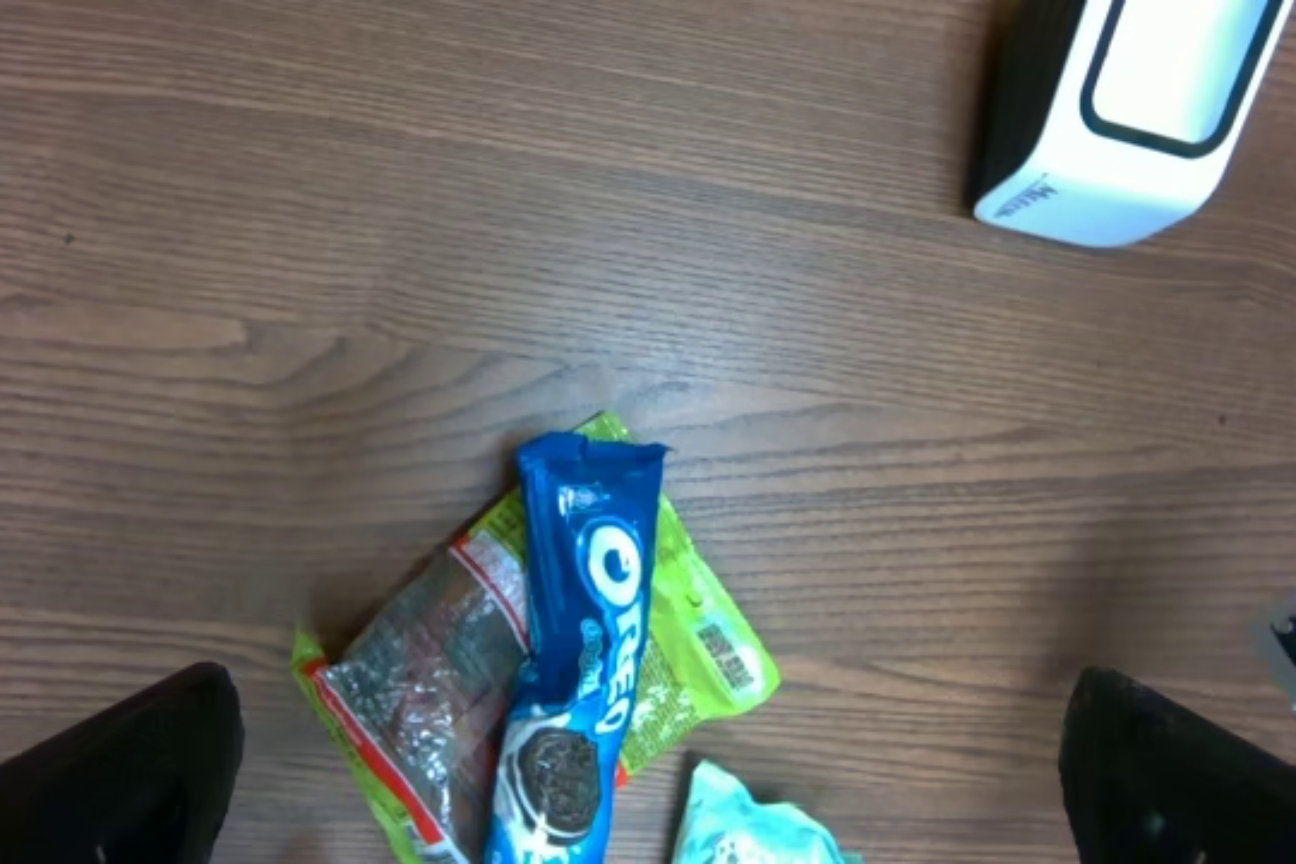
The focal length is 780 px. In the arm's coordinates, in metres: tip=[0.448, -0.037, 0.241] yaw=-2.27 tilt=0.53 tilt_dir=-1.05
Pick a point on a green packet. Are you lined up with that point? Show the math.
Green packet: at (409, 699)
Where the gripper would land: (530, 543)
Offset right in the picture ≈ -0.043 m
Offset up in the picture ≈ -0.059 m
Picture right, in the arm's axes = (cos(yaw), sin(yaw)) = (cos(-2.27), sin(-2.27)) = (-0.644, -0.765)
Picture up, in the arm's axes = (-sin(yaw), cos(yaw)) = (0.765, -0.644)
Move = offset right * picture right + offset up * picture up = -0.043 * (-0.644, -0.765) + (-0.059) * (0.765, -0.644) = (-0.017, 0.071) m
New position = tip + move = (0.448, -0.037) + (-0.017, 0.071) = (0.431, 0.034) m
Length of the move = sqrt((-0.017)^2 + 0.071^2) = 0.073 m
Lined up (within 0.02 m)? 0.073 >= 0.02, so no
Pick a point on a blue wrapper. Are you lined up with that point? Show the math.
Blue wrapper: at (591, 478)
Where the gripper would land: (530, 543)
Offset right in the picture ≈ 0.022 m
Offset up in the picture ≈ 0.024 m
Picture right, in the arm's axes = (cos(yaw), sin(yaw)) = (cos(-2.27), sin(-2.27)) = (-0.644, -0.765)
Picture up, in the arm's axes = (-sin(yaw), cos(yaw)) = (0.765, -0.644)
Move = offset right * picture right + offset up * picture up = 0.022 * (-0.644, -0.765) + 0.024 * (0.765, -0.644) = (0.004, -0.032) m
New position = tip + move = (0.448, -0.037) + (0.004, -0.032) = (0.452, -0.069) m
Length of the move = sqrt(0.004^2 + (-0.032)^2) = 0.032 m
Lined up (within 0.02 m)? 0.032 >= 0.02, so no
